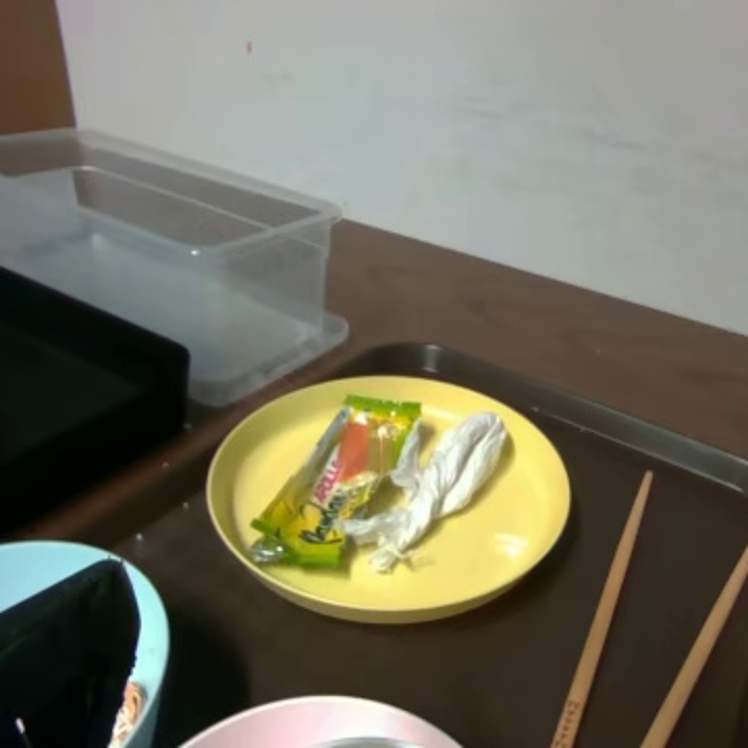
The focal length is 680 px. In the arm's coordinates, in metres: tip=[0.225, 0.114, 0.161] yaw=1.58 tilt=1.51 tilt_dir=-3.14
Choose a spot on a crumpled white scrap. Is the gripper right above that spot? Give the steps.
Crumpled white scrap: at (443, 476)
Going straight down, the gripper lands: below the image
Error right in the image: about 0.001 m
Error up in the image: about 0.219 m
Image right, in the arm's axes = (cos(yaw), sin(yaw)) = (cos(1.58), sin(1.58)) = (-0.009, 1.000)
Image up, in the arm's axes = (-sin(yaw), cos(yaw)) = (-1.000, -0.009)
Move = error right * image right + error up * image up = 0.001 * (-0.009, 1.000) + 0.219 * (-1.000, -0.009) = (-0.219, -0.001) m
Target = tip + move = (0.225, 0.114) + (-0.219, -0.001) = (0.006, 0.113) m
Distance to move = sqrt((-0.219)^2 + (-0.001)^2) = 0.219 m
Lined up (within 0.02 m)? 0.219 >= 0.02, so no
